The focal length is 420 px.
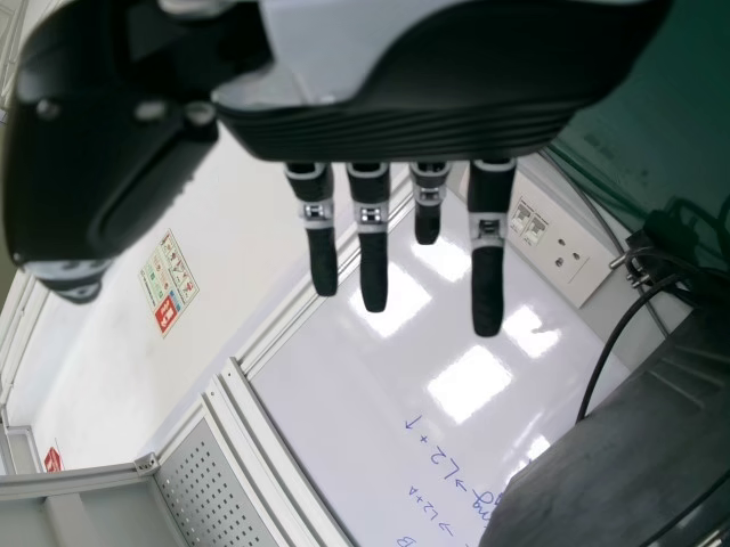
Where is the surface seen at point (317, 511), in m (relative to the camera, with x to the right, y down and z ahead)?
(-0.070, 0.213, 0.335)

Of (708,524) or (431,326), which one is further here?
(431,326)

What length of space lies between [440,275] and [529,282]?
6.8 centimetres

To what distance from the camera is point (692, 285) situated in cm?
19.9

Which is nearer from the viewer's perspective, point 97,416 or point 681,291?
point 681,291

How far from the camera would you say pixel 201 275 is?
46.9cm

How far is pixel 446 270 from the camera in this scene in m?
0.323

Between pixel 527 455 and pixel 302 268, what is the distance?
25.2cm

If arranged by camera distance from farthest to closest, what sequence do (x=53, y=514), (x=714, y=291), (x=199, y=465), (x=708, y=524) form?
(x=199, y=465)
(x=53, y=514)
(x=714, y=291)
(x=708, y=524)

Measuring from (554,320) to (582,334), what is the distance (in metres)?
0.021

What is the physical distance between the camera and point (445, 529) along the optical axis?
0.983ft

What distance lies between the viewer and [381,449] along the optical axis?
1.082ft

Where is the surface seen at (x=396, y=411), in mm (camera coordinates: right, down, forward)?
(-1, 115, 328)

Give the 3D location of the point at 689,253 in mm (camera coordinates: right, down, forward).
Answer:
(157, -8, 199)

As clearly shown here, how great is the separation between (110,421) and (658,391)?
644 millimetres

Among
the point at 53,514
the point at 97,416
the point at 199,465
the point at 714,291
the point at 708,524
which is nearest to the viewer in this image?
the point at 708,524

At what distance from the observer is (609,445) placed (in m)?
0.144

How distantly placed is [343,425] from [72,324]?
1.734 feet

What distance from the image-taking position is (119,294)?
0.538 metres

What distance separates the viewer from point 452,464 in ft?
0.995

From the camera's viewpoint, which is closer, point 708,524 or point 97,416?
point 708,524

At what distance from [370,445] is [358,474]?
1.18 inches

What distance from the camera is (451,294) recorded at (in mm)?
320
